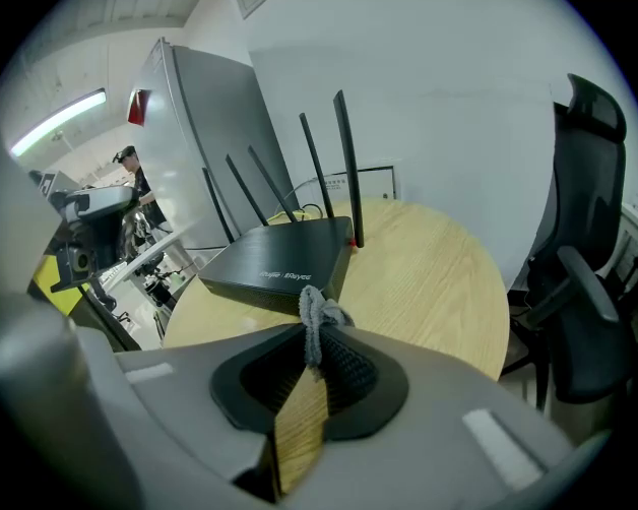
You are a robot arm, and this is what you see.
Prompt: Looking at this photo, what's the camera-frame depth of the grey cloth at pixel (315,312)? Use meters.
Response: approximately 0.107 meters

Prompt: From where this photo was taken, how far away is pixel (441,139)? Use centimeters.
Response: approximately 25.4 centimeters

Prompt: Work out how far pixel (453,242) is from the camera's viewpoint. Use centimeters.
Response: approximately 18.1 centimeters

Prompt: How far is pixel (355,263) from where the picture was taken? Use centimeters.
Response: approximately 21.1 centimeters

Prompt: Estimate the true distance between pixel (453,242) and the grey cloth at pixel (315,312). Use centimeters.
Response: approximately 22.1 centimeters

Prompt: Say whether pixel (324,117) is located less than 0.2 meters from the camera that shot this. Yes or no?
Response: no

